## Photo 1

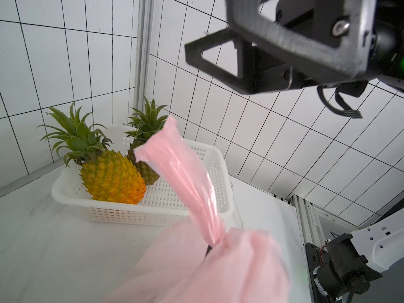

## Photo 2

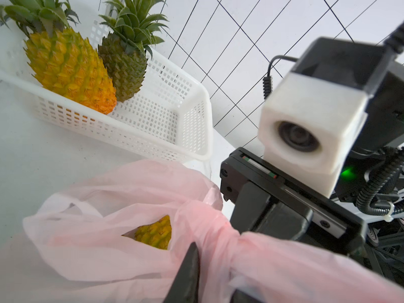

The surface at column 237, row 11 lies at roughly forty-six centimetres from the camera.
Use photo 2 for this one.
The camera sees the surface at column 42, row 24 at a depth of twenty-three centimetres.
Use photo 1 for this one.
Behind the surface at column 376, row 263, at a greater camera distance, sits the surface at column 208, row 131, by thirty-seven centimetres.
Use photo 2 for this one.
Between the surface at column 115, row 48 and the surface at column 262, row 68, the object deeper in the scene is the surface at column 262, row 68.
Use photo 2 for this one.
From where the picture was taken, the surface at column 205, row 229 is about nine centimetres away.
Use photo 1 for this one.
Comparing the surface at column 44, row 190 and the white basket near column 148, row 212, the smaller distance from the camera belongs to the white basket near column 148, row 212.
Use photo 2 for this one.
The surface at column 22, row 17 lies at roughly twenty-three centimetres from the camera.
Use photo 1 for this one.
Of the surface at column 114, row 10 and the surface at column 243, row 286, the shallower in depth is the surface at column 243, row 286.
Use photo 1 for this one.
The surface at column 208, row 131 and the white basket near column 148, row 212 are forty-one centimetres apart.
